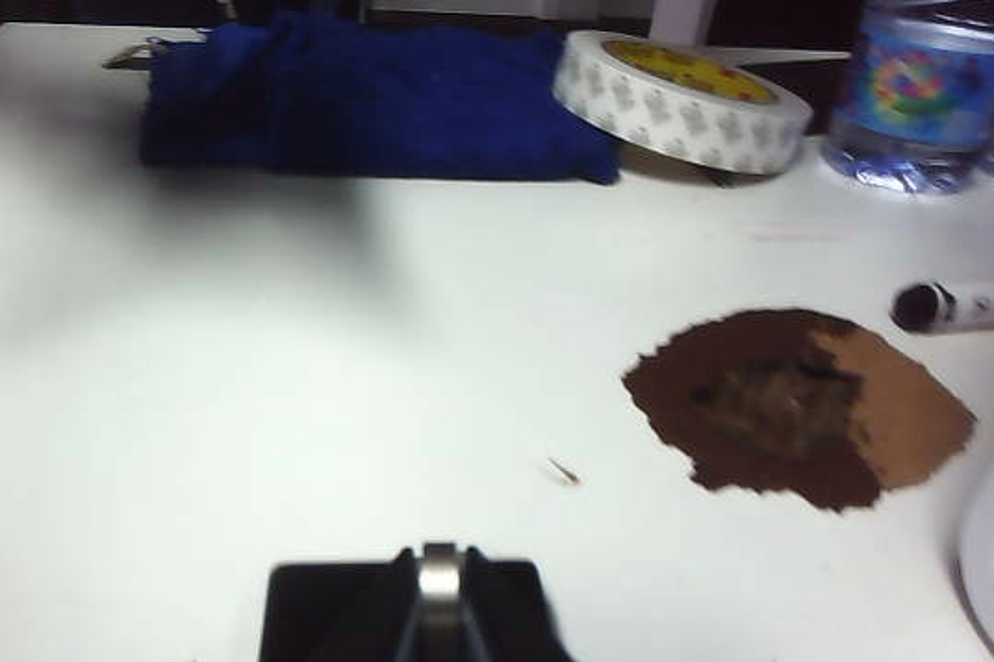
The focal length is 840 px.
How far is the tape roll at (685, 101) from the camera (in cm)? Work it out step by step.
Physical size ≈ 10.6 cm
Edges: (559, 66), (801, 138)
Apparent size = √((801 - 559)² + (138 - 66)²) = 252 px
Depth = focal length × physical size / apparent size = 840 × 10.6 / 252 = 35.3 cm
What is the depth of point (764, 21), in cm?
88.2
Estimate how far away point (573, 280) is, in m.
0.284
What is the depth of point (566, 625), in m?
0.169
